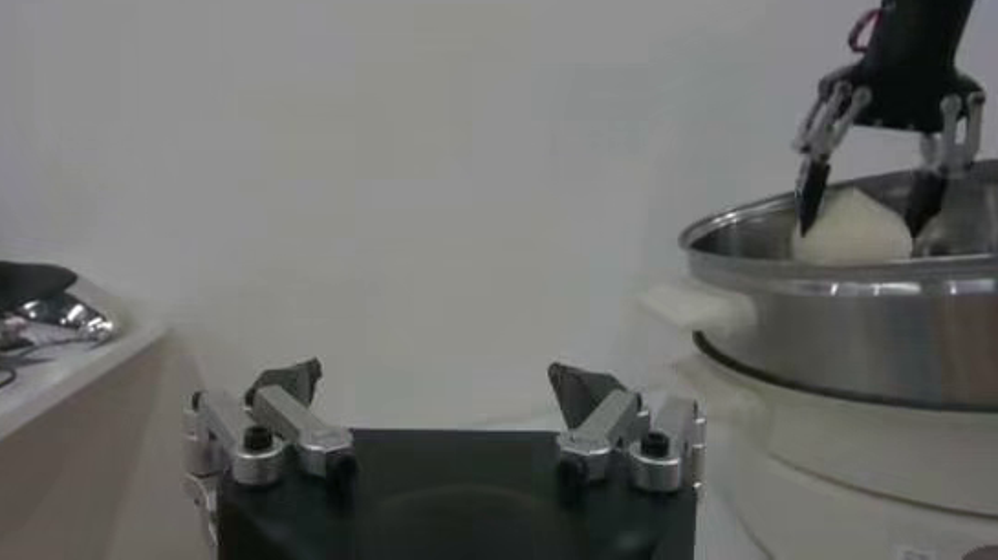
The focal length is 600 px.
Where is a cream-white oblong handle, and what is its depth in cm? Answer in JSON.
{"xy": [713, 310], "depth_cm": 35.8}
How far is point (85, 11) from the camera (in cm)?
68.7
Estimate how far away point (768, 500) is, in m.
0.383
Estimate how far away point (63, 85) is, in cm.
69.7
